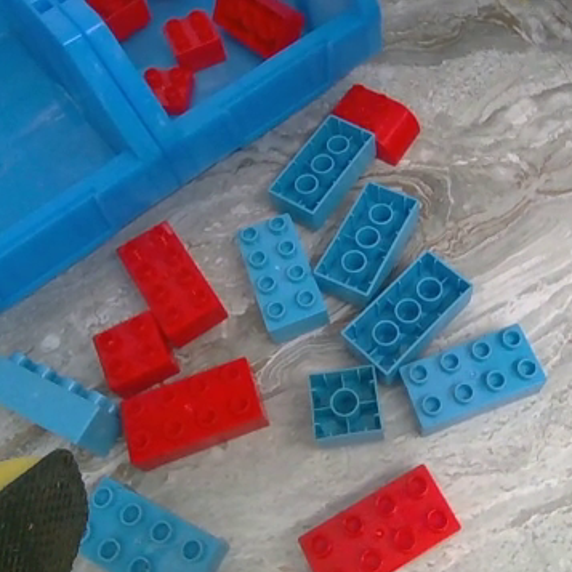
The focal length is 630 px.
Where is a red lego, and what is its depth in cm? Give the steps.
Position in the image: (378, 534)
Edges: (358, 502), (398, 570)
Apparent size = sqrt((398 - 358)^2 + (570 - 502)^2) = 79 px
Physical size ≈ 3.2 cm
Depth = focal length * physical size / apparent size = 630 * 3.2 / 79 = 25.5 cm
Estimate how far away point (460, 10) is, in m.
0.45
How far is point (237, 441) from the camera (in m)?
0.31
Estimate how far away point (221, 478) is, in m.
0.30
